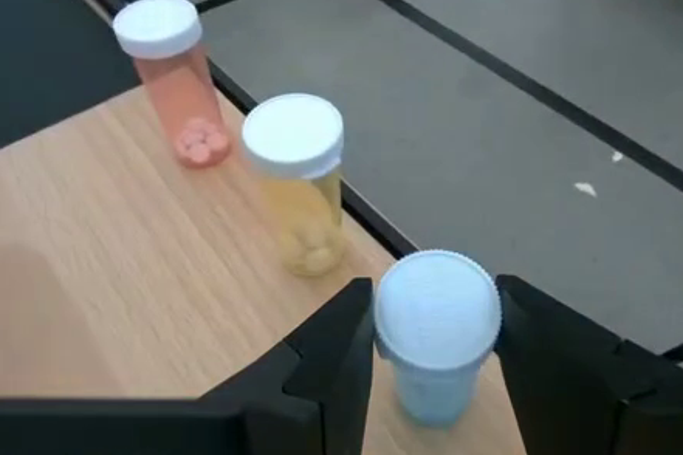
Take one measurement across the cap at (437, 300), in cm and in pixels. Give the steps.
Physical size ~ 2.5 cm
Opposite edges: (437, 251), (437, 369)
Apparent size = 369 - 251 = 118 px
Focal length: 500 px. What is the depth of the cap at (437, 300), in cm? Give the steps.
Depth = focal length * physical size / apparent size = 500 * 2.5 / 118 = 10.6 cm
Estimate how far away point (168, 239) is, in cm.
18.3
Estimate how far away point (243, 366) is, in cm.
15.5
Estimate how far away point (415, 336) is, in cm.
9.9
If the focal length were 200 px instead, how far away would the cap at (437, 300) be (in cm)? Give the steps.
Depth = focal length * physical size / apparent size = 200 * 2.5 / 118 = 4.2 cm
